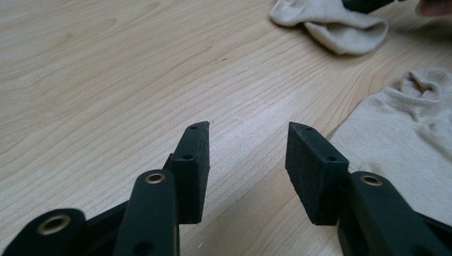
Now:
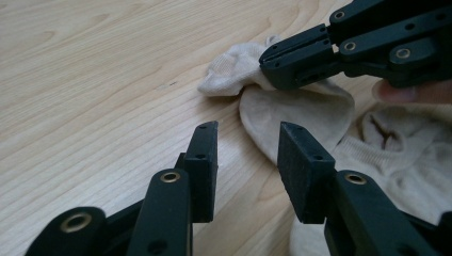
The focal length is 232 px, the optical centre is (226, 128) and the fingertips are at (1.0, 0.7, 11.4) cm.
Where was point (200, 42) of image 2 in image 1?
[244, 24]
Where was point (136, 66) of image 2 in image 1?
[190, 45]
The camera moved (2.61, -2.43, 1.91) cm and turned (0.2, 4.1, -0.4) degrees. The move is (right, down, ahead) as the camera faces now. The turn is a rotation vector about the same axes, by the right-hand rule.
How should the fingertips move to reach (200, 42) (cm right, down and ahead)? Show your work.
In image 1: (244, 24)
Lens distortion: small
Without the rotation = (244, 24) rotated by (-0.2, -4.1, 0.4) degrees = (228, 25)
Disparity in x = 228 - 200 = 28 px
Pixels from centre = 228 - 226 = 2 px
Depth = (focal length × move right - pixels from centre × move ahead) / disparity = (232 × 2.61 - 2 × 1.91) / 28 = (605.52 - 3.82) / 28 = 601.7 / 28 = 21.5 cm
Right of the camera = (x - centre x) × depth / focal length = (200 - 226) × 21.5 / 232 = -2.4 cm
Down from the camera = (y - centre y) × depth / focal length = (42 - 128) × 21.5 / 232 = -8.0 cm
Offset = (right, down, depth) - fingertips = (-2.4, -8.0, 21.5) - (1.0, 0.7, 11.4) = (-3.4, -8.7, 10.1) cm
Would closing now pinch that exact spot? no
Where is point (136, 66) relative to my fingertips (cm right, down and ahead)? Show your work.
In image 1: (190, 45)
Lens distortion: small
Without the rotation = (190, 45) rotated by (-0.2, -4.1, 0.4) degrees = (173, 44)
Disparity in x = 173 - 136 = 37 px
Pixels from centre = 173 - 226 = -53 px
Depth = (focal length × move right - pixels from centre × move ahead) / disparity = (232 × 2.61 - (-53) × 1.91) / 37 = (605.52 - (-101.23)) / 37 = 706.75 / 37 = 19.1 cm
Right of the camera = (x - centre x) × depth / focal length = (136 - 226) × 19.1 / 232 = -7.4 cm
Down from the camera = (y - centre y) × depth / focal length = (66 - 128) × 19.1 / 232 = -5.1 cm
Offset = (right, down, depth) - fingertips = (-7.4, -5.1, 19.1) - (1.0, 0.7, 11.4) = (-8.4, -5.8, 7.7) cm
Would closing now pinch that exact spot? no
